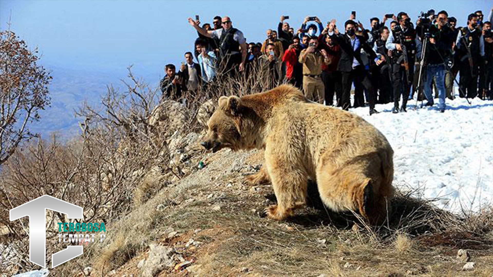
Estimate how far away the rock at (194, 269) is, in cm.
567.6
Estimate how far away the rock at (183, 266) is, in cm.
579.7
